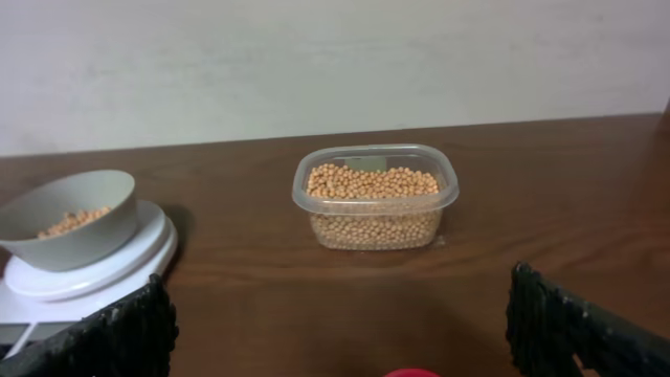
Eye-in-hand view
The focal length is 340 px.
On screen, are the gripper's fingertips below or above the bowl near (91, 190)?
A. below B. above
A
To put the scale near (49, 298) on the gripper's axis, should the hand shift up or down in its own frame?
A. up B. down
B
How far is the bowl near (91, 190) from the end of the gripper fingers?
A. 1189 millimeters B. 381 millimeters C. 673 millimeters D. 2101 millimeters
B
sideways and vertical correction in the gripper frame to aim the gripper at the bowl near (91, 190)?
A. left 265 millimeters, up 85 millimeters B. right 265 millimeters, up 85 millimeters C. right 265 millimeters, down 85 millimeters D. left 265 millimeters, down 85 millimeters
D
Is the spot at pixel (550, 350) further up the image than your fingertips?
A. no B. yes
A
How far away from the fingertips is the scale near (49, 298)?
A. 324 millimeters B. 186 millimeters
A
